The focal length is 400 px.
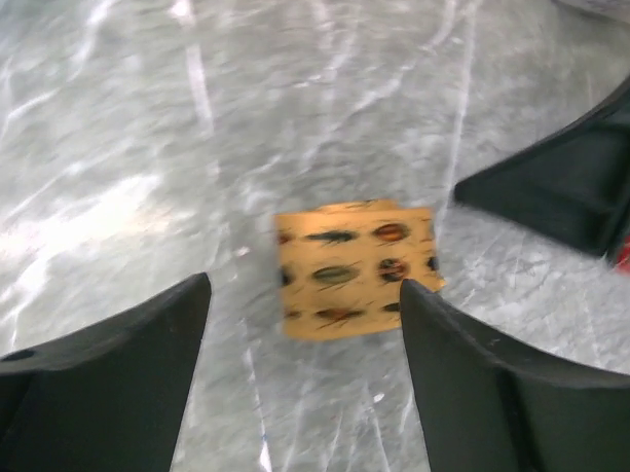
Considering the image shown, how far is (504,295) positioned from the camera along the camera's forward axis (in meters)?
0.315

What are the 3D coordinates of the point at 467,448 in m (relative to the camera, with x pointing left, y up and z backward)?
(-0.031, -0.044, -0.081)

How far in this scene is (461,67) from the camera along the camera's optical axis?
31.1 cm

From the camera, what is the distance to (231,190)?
0.867 feet

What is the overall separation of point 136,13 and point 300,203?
157mm

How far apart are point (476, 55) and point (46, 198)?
1.050ft

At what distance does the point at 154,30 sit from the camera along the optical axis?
255 mm

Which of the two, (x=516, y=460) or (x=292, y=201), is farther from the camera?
(x=292, y=201)

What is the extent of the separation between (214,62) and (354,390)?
0.242m

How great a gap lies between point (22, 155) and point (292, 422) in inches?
9.27

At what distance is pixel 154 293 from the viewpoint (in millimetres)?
251

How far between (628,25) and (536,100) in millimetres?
127

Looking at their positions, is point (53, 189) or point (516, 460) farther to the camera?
point (53, 189)

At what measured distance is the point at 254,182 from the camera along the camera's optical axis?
0.880 feet

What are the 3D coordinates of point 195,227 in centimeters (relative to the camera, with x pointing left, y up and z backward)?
(7.6, 0.5, -25.8)

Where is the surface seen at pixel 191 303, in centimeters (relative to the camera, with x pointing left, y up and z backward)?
(4.0, -2.2, -13.0)

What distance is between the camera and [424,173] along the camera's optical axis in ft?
0.986

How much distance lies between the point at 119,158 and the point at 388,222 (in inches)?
6.62

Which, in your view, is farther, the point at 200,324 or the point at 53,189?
the point at 53,189

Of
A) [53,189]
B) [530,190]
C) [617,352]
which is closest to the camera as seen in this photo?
[530,190]

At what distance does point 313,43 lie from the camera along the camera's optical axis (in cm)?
28.1

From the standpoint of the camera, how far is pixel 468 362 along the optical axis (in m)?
0.081

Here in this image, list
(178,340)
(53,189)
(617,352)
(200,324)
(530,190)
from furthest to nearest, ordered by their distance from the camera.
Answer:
1. (617,352)
2. (53,189)
3. (530,190)
4. (200,324)
5. (178,340)
